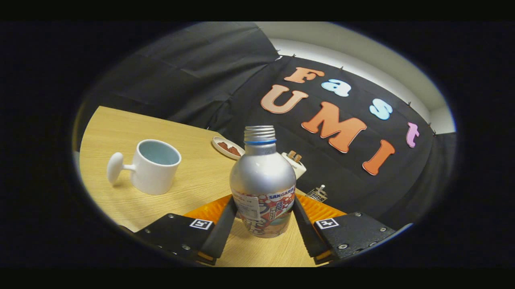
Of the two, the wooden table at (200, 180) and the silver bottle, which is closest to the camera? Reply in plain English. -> The silver bottle is in front.
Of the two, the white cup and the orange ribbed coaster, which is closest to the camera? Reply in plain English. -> The orange ribbed coaster is in front.
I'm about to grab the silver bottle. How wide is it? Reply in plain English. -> I'd say 0.057m.
